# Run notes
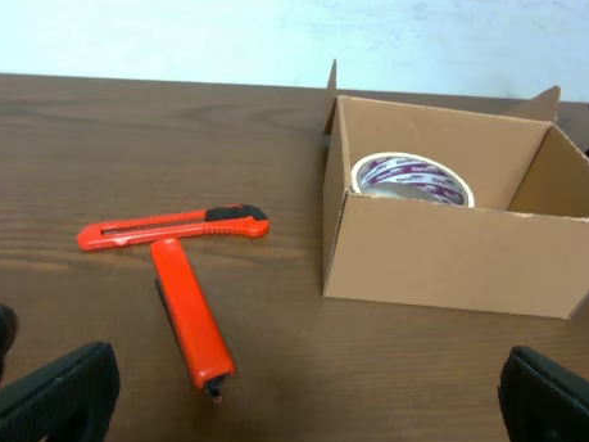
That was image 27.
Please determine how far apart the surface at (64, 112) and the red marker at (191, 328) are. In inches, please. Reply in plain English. Straight line: 14.8 in.
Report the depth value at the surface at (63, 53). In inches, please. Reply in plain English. The camera is 21.8 in from the surface at (63, 53).
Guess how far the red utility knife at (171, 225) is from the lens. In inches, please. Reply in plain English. Maybe 13.6 in.
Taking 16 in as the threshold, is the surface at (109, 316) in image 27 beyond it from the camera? no
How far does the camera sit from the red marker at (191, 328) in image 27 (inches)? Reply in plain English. Approximately 9.4 in.
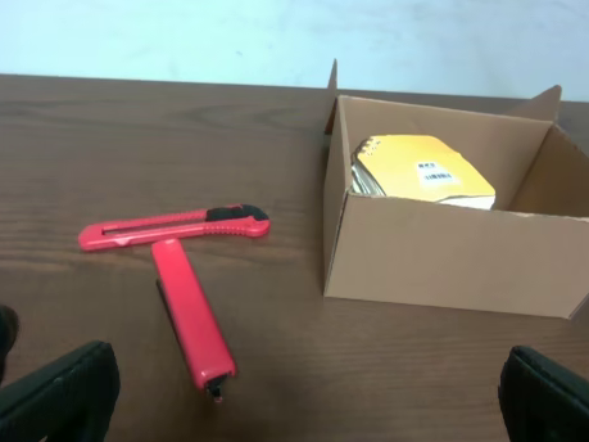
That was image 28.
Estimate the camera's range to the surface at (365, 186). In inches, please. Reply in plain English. About 11.2 in from the camera.
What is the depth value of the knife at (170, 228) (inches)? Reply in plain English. It's 13.4 in away.
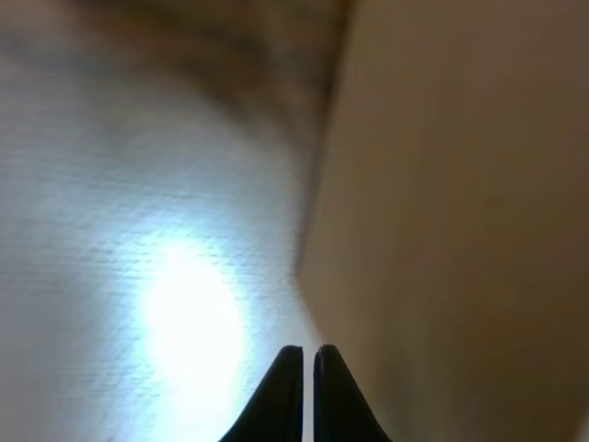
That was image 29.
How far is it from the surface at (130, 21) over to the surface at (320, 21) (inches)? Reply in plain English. Around 2.1 in.
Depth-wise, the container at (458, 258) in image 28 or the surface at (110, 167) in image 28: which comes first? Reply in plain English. The container at (458, 258) in image 28 is nearer the lens.
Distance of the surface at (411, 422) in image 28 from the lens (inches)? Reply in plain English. Maybe 9.5 in.
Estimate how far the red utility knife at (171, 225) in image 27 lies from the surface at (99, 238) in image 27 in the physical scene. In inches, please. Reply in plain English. approx 2.1 in
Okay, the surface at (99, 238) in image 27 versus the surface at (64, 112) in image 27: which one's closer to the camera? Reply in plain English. I'd say the surface at (99, 238) in image 27.
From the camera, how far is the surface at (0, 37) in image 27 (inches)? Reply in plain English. Looks like 21.1 in.
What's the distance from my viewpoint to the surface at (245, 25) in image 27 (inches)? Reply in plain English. Estimated at 21.8 in.
